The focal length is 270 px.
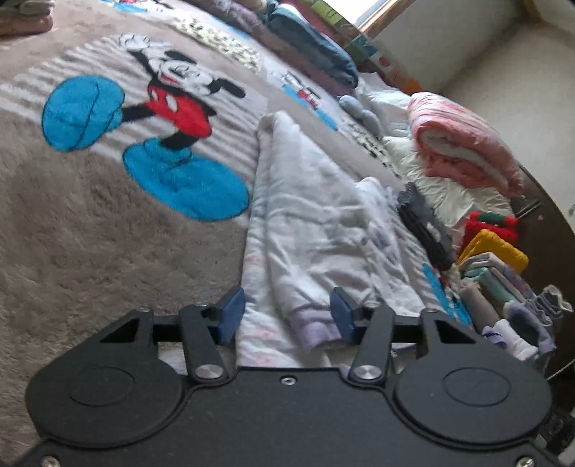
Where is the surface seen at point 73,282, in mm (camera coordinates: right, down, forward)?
(-104, 25, 96)

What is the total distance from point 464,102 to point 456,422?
208.1 centimetres

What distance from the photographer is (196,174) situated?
202 millimetres

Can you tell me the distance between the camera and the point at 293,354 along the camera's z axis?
146 millimetres

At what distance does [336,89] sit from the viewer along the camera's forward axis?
3.638ft

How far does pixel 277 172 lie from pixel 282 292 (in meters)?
0.106

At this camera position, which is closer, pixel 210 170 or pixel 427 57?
pixel 210 170

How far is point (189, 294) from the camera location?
0.141 meters

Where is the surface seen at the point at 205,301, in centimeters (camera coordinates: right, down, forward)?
(-4.8, 4.0, 14.5)

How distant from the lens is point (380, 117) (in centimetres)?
120.7

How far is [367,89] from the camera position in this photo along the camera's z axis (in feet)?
4.088

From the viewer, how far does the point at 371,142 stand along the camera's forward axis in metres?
0.882

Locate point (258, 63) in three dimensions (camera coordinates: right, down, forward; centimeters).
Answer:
(-8.2, -44.9, 61.4)

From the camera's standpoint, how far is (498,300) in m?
0.489

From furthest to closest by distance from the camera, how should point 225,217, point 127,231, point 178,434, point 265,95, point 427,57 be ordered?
point 427,57, point 265,95, point 225,217, point 127,231, point 178,434

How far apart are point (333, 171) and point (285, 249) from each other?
4.23 inches

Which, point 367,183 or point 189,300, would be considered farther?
point 367,183

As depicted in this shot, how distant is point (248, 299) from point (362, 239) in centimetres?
11.6

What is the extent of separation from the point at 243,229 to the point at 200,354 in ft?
0.466

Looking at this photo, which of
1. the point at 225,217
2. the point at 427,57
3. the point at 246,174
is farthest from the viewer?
the point at 427,57

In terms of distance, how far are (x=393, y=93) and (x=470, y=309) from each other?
124.3 cm

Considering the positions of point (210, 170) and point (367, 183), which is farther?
point (367, 183)

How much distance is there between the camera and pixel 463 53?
4.452ft
